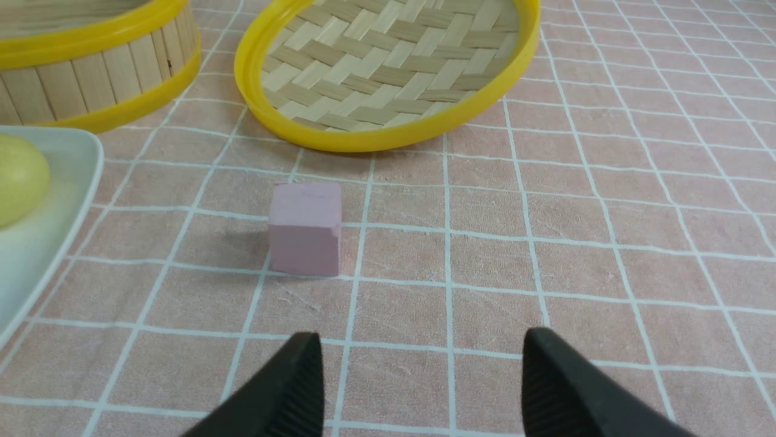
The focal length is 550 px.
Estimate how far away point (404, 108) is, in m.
0.373
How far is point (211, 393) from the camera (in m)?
0.235
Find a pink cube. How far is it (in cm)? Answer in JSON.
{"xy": [305, 208], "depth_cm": 27.2}
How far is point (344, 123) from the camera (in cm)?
37.3
